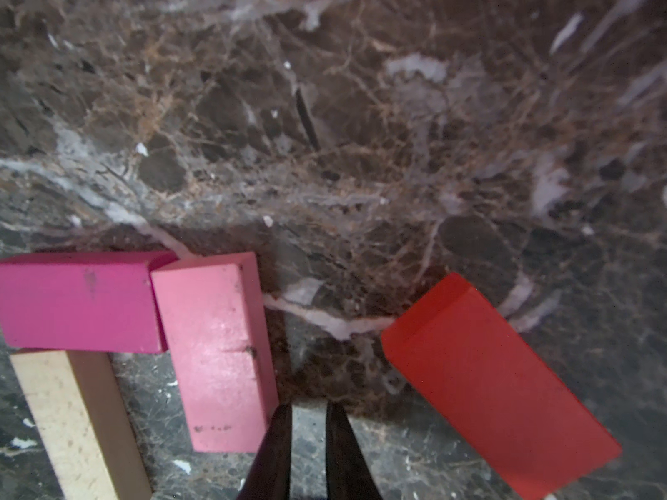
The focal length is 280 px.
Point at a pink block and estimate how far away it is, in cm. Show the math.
Pixel: (221, 350)
Edges: (172, 363), (269, 348)
Size in pixels = √((269 - 172)² + (363 - 348)²) = 98 px
True size ≈ 3.1 cm
Depth = focal length · true size / size in pixels = 280 · 3.1 / 98 = 8.9 cm
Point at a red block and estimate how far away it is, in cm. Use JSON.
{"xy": [494, 385], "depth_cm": 7.7}
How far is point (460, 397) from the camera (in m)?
0.08
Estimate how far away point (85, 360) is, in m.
0.10
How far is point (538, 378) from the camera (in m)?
0.07
